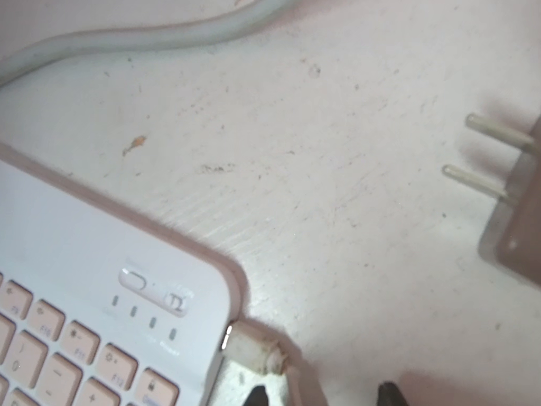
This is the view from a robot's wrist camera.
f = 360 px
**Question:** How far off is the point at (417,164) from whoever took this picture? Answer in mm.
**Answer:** The camera is 96 millimetres from the point at (417,164).

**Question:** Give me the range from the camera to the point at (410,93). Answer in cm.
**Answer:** Approximately 10 centimetres.

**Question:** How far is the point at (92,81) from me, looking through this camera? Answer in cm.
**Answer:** 15 centimetres from the camera.

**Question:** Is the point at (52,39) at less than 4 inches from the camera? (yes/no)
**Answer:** No

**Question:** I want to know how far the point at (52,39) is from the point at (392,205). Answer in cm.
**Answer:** Roughly 15 centimetres.

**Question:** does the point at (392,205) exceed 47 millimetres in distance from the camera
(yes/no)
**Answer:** Yes

